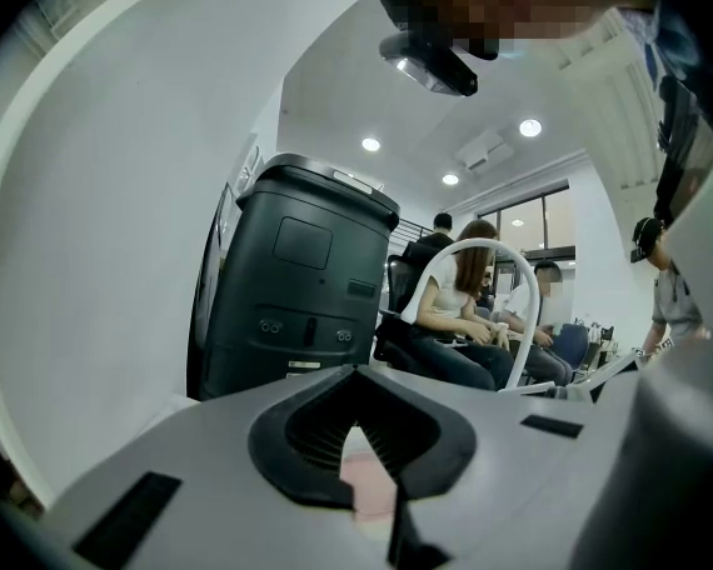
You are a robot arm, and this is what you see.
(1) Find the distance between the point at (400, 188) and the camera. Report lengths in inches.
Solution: It's roughly 205.5in from the lens.
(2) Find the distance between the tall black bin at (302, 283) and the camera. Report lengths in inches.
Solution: It's roughly 20.0in from the lens.
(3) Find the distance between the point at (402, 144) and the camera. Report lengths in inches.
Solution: It's roughly 156.4in from the lens.
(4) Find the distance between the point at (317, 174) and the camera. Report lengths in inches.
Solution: It's roughly 17.9in from the lens.
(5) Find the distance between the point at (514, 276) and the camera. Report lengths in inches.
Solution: It's roughly 147.6in from the lens.
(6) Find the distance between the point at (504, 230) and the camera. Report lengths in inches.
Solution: It's roughly 162.1in from the lens.
